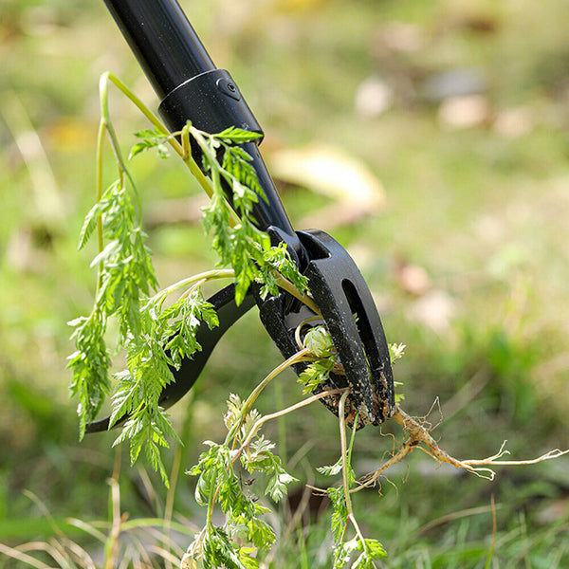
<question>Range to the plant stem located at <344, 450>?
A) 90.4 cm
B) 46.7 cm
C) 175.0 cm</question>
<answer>B) 46.7 cm</answer>
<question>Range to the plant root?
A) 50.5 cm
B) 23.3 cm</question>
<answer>A) 50.5 cm</answer>
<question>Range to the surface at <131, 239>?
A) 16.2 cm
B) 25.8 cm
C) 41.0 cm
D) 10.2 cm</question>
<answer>C) 41.0 cm</answer>
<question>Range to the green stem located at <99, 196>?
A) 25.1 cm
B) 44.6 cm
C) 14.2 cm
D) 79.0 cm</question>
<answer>B) 44.6 cm</answer>
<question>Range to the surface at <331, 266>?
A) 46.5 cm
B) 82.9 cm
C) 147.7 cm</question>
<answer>A) 46.5 cm</answer>
